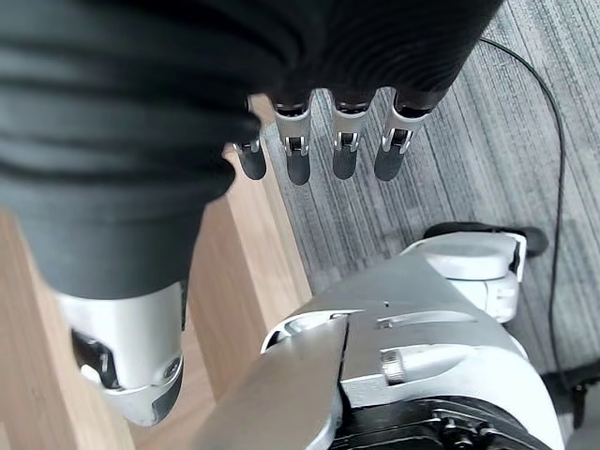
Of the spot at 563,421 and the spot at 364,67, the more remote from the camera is the spot at 563,421.
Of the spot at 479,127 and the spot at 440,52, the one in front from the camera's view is the spot at 440,52.
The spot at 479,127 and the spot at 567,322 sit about 354mm from each other.
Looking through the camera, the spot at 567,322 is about 475mm away.
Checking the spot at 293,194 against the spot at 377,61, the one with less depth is the spot at 377,61.
